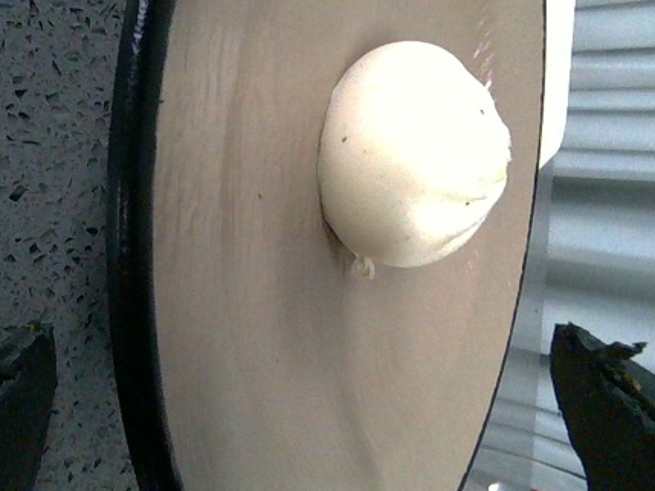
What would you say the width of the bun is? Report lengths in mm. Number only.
45
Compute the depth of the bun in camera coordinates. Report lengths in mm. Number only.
133
